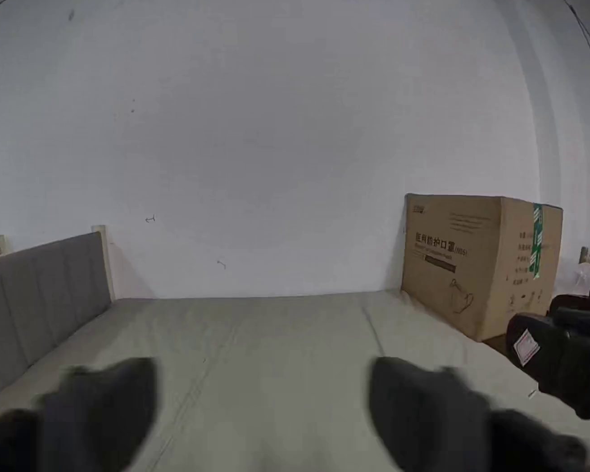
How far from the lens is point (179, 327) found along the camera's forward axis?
2.724ft

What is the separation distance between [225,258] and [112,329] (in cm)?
58.8

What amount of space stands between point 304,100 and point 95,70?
1129 mm

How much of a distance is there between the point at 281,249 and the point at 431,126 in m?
1.058

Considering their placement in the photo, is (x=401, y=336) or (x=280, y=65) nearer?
(x=401, y=336)

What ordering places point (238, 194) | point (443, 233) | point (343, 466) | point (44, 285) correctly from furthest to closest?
point (238, 194), point (443, 233), point (44, 285), point (343, 466)

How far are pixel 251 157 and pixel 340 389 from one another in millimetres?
967

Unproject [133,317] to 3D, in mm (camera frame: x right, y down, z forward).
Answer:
(-654, 332, 872)

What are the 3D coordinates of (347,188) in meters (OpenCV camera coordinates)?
(0.249, -0.228, 1.197)

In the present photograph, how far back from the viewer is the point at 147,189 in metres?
1.045

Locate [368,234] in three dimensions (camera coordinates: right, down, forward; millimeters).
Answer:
(366, -10, 1246)

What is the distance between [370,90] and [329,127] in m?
0.321

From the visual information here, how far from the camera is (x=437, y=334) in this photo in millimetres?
794

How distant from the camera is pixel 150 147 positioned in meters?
1.021

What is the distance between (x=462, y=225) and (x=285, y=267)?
2.604 ft

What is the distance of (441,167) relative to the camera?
1265 mm

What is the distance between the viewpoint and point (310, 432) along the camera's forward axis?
1.362ft

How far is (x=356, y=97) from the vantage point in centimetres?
114.1

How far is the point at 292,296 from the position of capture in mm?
1231

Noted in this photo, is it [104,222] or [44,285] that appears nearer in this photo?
[44,285]

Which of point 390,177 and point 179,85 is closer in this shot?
point 179,85

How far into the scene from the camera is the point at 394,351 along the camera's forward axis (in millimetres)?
707

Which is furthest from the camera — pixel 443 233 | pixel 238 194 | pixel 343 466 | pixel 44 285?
pixel 238 194
